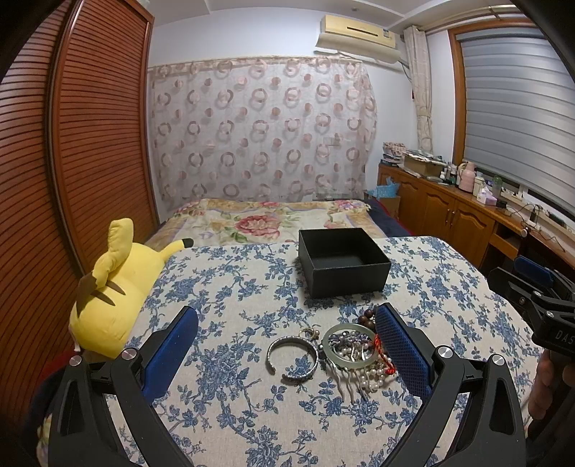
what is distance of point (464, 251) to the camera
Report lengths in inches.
46.1 inches.
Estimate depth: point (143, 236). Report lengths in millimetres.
1076 millimetres.
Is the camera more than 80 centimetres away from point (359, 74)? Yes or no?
Yes.
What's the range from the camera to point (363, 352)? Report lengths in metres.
0.228 metres.
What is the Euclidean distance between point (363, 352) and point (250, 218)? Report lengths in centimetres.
120.7 centimetres.
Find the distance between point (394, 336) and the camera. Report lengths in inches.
3.4 inches.
